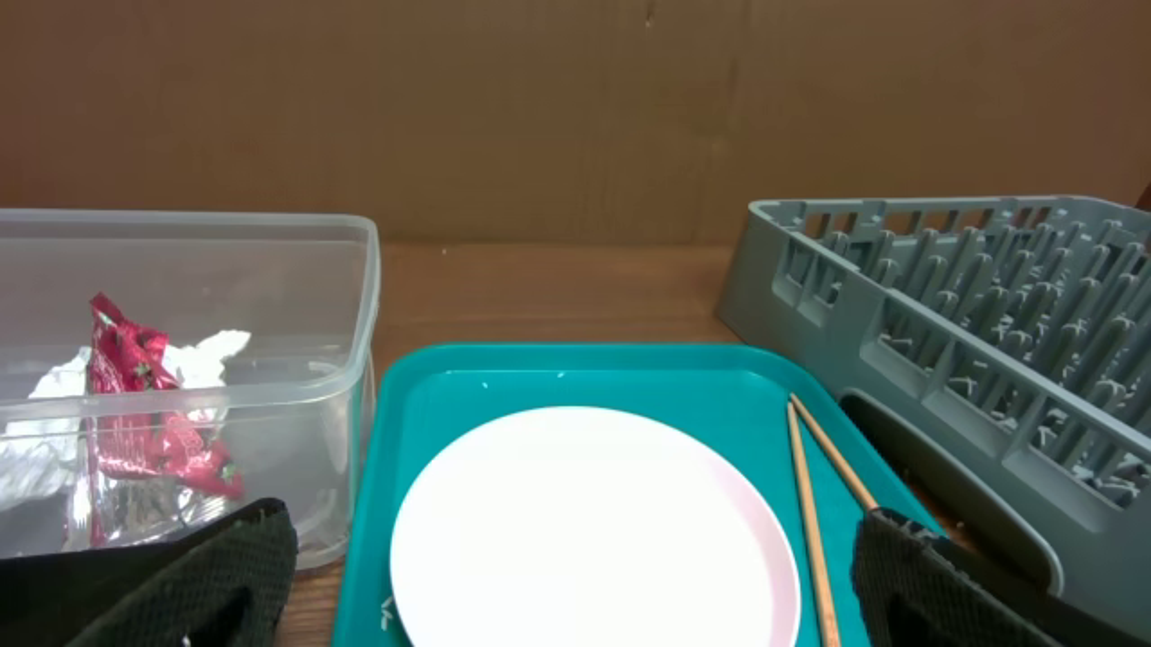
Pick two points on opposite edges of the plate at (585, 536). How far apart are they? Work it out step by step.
Actual span ≈ 18.5 cm
Edges: (396, 526), (779, 526)
Apparent span = 779 − 396 = 383 px
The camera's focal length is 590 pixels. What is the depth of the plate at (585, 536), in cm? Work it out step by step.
Depth = focal length × actual span / apparent span = 590 × 18.5 / 383 = 28.5 cm
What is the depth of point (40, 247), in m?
0.32
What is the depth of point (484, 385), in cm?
39.4
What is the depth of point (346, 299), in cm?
38.1
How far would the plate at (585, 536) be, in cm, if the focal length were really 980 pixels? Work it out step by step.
Depth = focal length × actual span / apparent span = 980 × 18.5 / 383 = 47.3 cm
